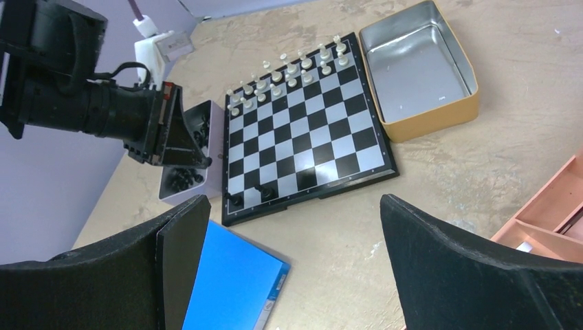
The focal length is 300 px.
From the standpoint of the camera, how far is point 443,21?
0.411m

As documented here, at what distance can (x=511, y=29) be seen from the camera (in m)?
0.398

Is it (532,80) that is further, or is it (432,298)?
(532,80)

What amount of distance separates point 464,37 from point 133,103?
0.449 m

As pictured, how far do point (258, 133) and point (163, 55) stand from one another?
0.220 meters

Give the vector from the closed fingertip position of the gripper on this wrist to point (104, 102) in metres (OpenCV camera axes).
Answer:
(-0.193, -0.084, 0.149)

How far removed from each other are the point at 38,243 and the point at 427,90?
0.828 meters

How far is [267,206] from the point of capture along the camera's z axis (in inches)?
17.57

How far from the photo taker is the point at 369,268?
0.358 meters

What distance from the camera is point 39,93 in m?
0.266

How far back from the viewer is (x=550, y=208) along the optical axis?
0.956ft

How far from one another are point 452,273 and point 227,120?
0.538m

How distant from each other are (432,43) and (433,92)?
91 millimetres

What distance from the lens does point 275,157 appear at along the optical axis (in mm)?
479

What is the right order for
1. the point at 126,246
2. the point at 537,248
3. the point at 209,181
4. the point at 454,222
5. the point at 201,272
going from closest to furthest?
the point at 126,246, the point at 537,248, the point at 454,222, the point at 201,272, the point at 209,181

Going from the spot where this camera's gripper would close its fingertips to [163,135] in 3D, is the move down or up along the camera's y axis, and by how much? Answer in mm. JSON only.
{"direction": "up", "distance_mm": 56}

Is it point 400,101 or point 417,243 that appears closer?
point 417,243

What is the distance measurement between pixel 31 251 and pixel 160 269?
2.526 ft

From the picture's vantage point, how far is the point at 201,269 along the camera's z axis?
0.465 meters

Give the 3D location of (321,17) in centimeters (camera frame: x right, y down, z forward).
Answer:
(4.9, -30.8, 60.0)

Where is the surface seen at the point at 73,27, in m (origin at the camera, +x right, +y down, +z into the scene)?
(-0.190, -0.121, 0.251)

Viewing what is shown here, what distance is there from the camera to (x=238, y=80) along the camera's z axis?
2.106 ft

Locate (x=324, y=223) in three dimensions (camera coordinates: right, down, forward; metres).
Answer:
(0.038, 0.074, 0.410)

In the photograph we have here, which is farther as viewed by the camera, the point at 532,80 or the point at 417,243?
the point at 532,80

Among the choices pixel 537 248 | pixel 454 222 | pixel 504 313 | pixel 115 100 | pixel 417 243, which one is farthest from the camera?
pixel 454 222

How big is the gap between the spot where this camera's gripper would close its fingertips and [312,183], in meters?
0.278

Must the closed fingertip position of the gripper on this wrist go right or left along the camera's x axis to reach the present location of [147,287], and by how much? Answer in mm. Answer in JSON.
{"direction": "left", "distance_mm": 43}
